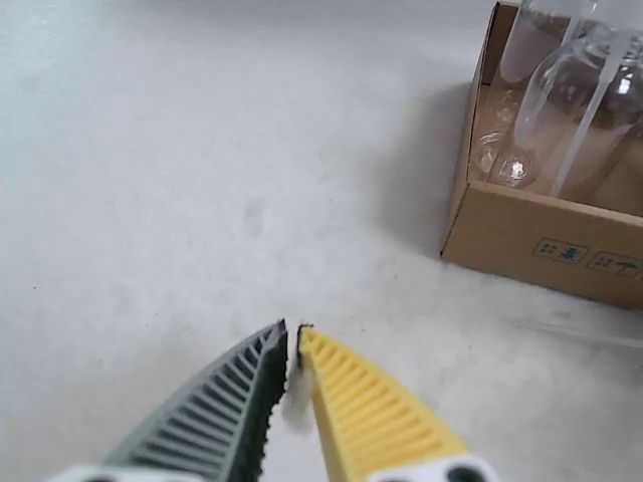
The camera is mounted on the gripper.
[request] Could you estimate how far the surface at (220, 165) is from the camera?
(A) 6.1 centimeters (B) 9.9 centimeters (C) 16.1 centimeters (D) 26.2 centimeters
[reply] D
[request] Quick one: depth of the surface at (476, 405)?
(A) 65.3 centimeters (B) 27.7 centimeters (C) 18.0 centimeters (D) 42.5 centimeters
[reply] C
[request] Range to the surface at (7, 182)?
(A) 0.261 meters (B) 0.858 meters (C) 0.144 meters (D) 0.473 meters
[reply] A
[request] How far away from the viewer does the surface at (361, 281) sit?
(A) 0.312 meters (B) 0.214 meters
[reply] B
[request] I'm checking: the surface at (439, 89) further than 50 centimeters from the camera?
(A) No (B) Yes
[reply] A
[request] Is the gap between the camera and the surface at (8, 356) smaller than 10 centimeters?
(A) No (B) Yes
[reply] A
